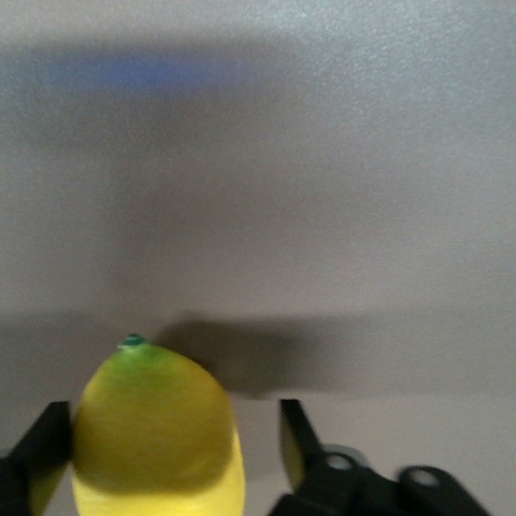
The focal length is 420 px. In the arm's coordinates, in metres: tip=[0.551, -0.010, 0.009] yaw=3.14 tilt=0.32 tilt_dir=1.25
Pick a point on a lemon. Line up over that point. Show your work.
Lemon: at (156, 452)
Spot straight below the gripper: (176, 411)
Gap right in the picture: about -0.001 m
Gap up in the picture: about 0.014 m, after correcting for the viewing angle (in raw pixels, the point is below the landing spot)
Picture right, in the arm's axes = (cos(yaw), sin(yaw)) = (cos(3.14), sin(3.14)) = (-1.000, 0.002)
Picture up, in the arm's axes = (-sin(yaw), cos(yaw)) = (-0.002, -1.000)
Move = gap right * picture right + gap up * picture up = -0.001 * (-1.000, 0.002) + 0.014 * (-0.002, -1.000) = (0.001, -0.014) m
Goal = tip + move = (0.551, -0.010) + (0.001, -0.014) = (0.552, -0.024) m
Length of the move = sqrt(0.001^2 + (-0.014)^2) = 0.014 m
Lined up before moving (within 0.02 m)? 0.014 < 0.02, so yes
